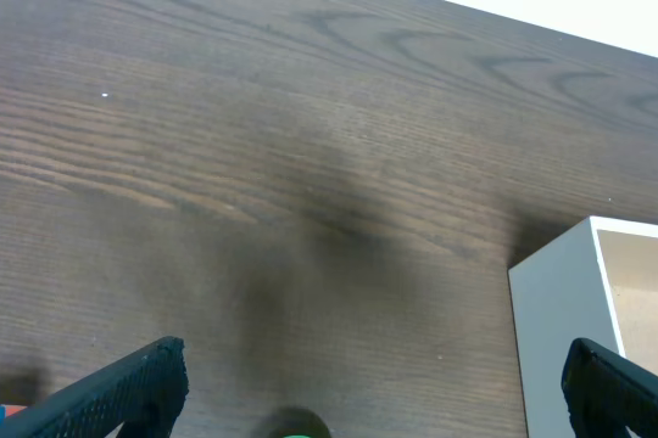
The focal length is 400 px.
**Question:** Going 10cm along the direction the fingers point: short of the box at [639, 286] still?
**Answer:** yep

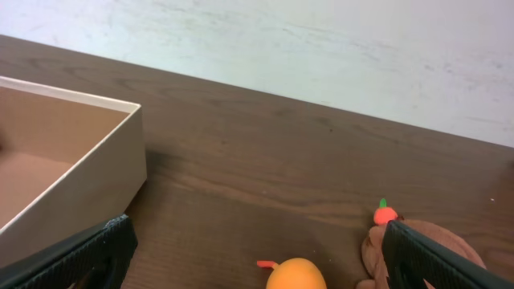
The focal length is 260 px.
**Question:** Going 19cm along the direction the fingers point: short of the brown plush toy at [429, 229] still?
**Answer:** nope

